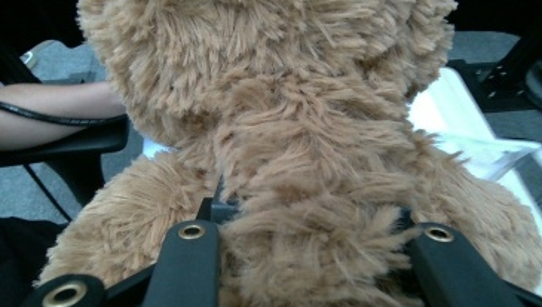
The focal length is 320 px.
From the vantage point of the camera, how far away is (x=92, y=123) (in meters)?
0.46

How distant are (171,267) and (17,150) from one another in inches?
20.41

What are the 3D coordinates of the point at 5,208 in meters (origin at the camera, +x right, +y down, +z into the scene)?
(-0.980, 0.203, 1.158)

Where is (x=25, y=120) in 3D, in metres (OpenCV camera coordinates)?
(-0.324, -0.043, 0.417)

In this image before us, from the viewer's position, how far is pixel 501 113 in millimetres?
1493

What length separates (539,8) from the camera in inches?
50.62

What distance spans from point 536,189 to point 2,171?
2.12m

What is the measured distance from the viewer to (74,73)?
1494 mm

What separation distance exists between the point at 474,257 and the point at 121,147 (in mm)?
501

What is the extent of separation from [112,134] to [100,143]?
0.071 feet

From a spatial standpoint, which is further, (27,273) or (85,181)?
(85,181)

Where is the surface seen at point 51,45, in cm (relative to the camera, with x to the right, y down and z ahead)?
(-110.7, -54.6, 159.3)

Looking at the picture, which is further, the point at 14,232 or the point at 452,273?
the point at 14,232

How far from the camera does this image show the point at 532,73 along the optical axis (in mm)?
1571

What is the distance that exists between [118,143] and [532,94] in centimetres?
179.2

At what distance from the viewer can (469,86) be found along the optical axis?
1.55 meters

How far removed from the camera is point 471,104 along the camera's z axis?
0.59 metres

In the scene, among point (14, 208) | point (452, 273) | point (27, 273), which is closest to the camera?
point (452, 273)

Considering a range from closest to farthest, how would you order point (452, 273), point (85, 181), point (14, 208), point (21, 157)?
point (452, 273)
point (21, 157)
point (85, 181)
point (14, 208)

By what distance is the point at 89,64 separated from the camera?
1.53 meters

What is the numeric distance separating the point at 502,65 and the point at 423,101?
122.4 centimetres

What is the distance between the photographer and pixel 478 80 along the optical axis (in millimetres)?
1576
